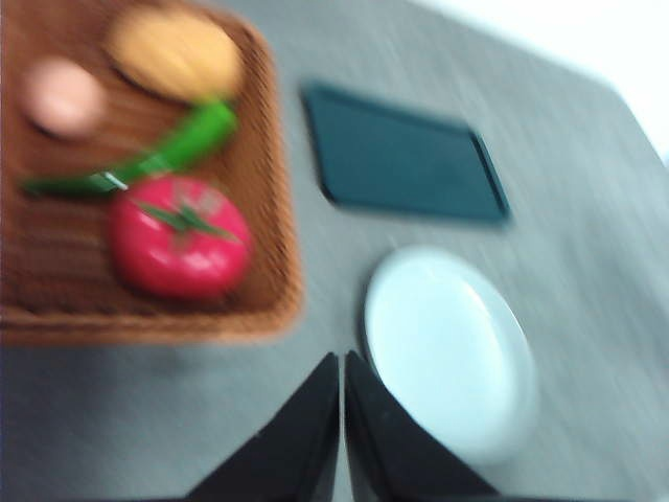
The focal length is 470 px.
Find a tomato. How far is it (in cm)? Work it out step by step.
Pixel: (180, 237)
Edge pixels: (179, 177), (179, 297)
Apparent size = 297 - 177 = 120 px
True size ≈ 7.2 cm
Distance from the camera = focal length * true size / apparent size = 470 * 7.2 / 120 = 28.2 cm
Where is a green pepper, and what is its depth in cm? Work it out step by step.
Pixel: (210, 124)
Edge pixels: (57, 195), (236, 118)
Apparent size = sqrt((236 - 57)^2 + (195 - 118)^2) = 195 px
True size ≈ 14.2 cm
Distance from the camera = focal length * true size / apparent size = 470 * 14.2 / 195 = 34.2 cm
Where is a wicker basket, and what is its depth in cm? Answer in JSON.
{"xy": [64, 297], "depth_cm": 28.8}
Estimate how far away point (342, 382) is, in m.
0.359
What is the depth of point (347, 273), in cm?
42.1
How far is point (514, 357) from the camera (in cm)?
46.4
